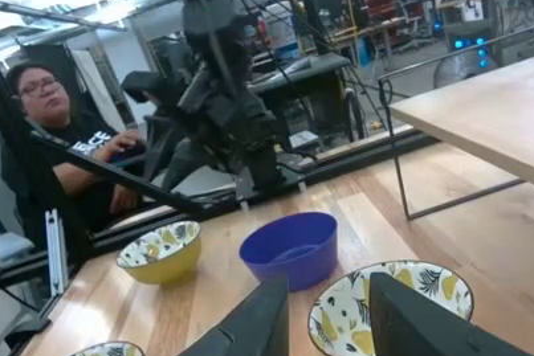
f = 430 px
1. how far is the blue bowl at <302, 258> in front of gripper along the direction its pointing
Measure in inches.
about 12.2 inches
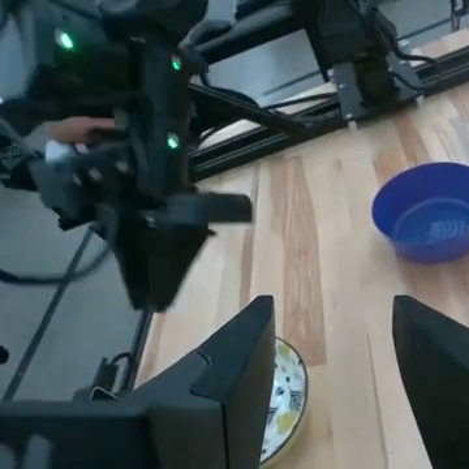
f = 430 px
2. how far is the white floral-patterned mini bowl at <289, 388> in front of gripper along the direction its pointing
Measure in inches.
about 7.9 inches
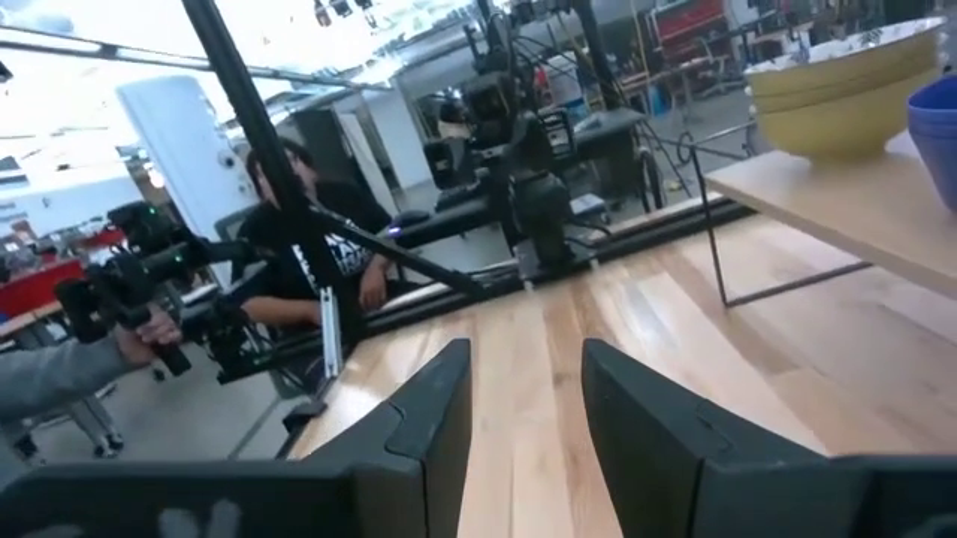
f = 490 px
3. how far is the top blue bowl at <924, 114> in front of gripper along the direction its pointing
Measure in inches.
about 5.3 inches
